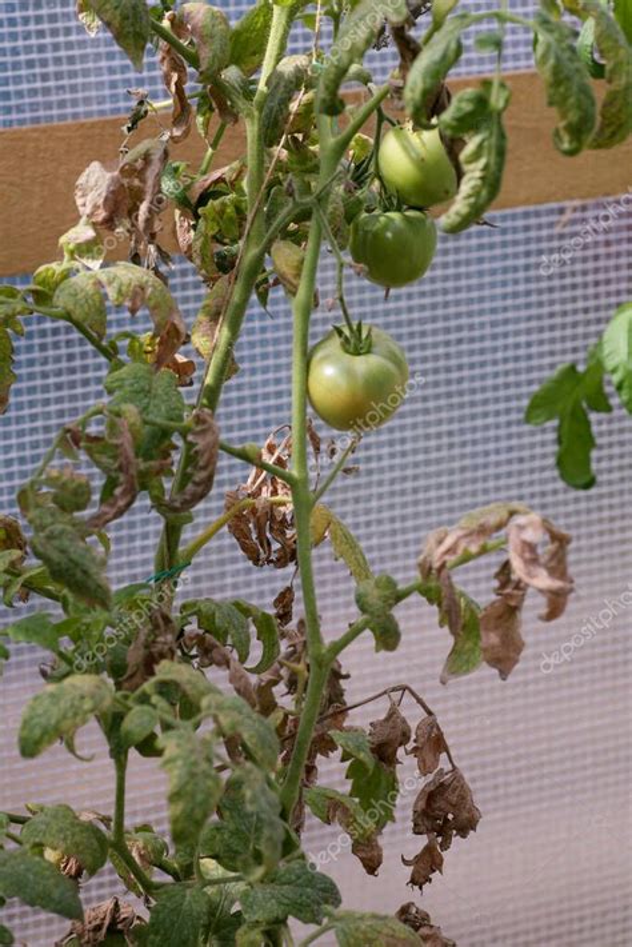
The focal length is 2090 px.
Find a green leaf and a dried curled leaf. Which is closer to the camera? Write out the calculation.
Green leaf: pixel (479, 160), depth ≈ 106.2 cm
Dried curled leaf: pixel (176, 87), depth ≈ 135.1 cm
Compare the depths: 106.2 < 135.1
Closer: green leaf
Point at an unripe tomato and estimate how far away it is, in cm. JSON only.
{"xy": [356, 382], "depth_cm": 124.0}
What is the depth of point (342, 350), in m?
1.264
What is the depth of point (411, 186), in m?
1.250
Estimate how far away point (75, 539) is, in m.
1.143
